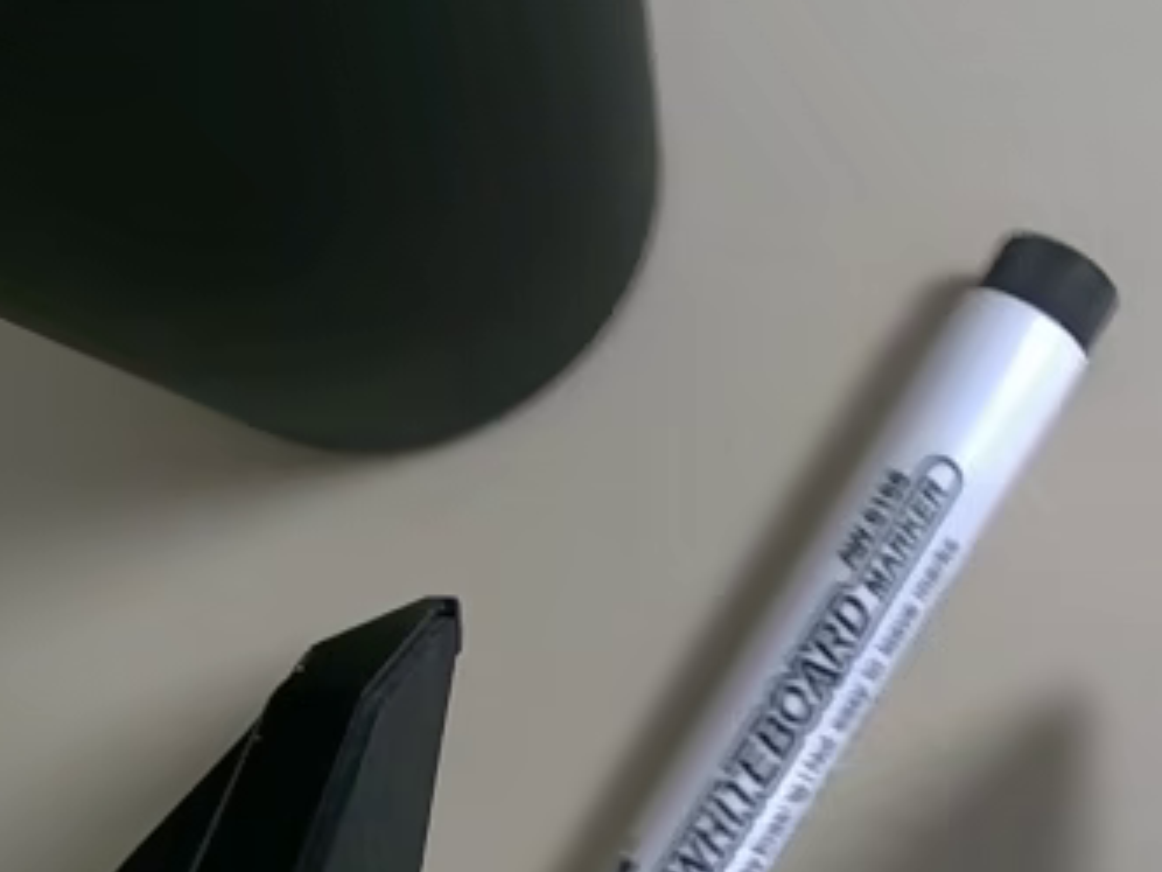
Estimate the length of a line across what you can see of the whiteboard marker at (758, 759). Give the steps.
Real size ≈ 1.4 cm
Endpoints: (699, 722), (814, 795)
Apparent size = √((814 − 699)² + (795 − 722)²) = 136 px
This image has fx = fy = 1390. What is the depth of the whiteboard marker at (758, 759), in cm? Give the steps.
Depth = focal length × real size ÷ apparent size = 1390 × 1.4 ÷ 136 = 14.3 cm
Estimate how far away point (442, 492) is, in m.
0.158
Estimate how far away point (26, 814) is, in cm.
15.7
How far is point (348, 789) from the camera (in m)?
0.096
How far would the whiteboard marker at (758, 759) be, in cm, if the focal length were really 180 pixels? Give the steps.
Depth = focal length × real size ÷ apparent size = 180 × 1.4 ÷ 136 = 1.9 cm
